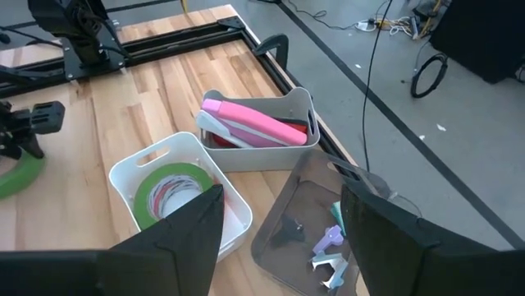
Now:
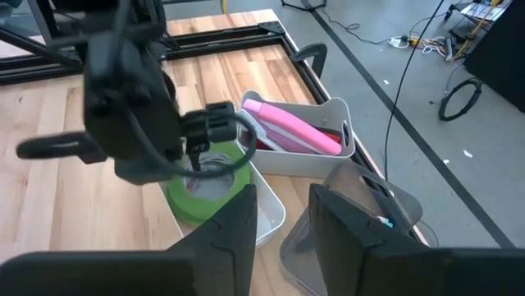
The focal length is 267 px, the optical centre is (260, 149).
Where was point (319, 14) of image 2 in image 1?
[285, 5]
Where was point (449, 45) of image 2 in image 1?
[414, 24]
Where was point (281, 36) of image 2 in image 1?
[241, 31]
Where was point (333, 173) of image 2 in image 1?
[301, 163]
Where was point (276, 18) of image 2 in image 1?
[236, 13]
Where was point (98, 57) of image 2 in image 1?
moved
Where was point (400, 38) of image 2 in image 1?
[367, 21]
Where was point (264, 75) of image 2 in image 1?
[227, 72]
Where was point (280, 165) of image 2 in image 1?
[249, 162]
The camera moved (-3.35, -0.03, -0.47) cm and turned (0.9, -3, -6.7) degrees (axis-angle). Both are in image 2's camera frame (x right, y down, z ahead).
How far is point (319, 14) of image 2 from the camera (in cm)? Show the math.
In image 1: (285, 5)
Lens distortion: small
Corrected for the turn = (285, 5) rotated by (-0.9, 3, 6.7) degrees = (315, 14)
Parallax in x = 315 - 319 = -4 px, too small to triangulate
Depth by eye ≈ 252.4 cm
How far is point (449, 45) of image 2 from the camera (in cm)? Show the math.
In image 1: (414, 24)
Lens distortion: small
Corrected for the turn = (414, 24) rotated by (-0.9, 3, 6.7) degrees = (446, 45)
Parallax in x = 446 - 449 = -3 px, too small to triangulate
Depth by eye ≈ 220.6 cm
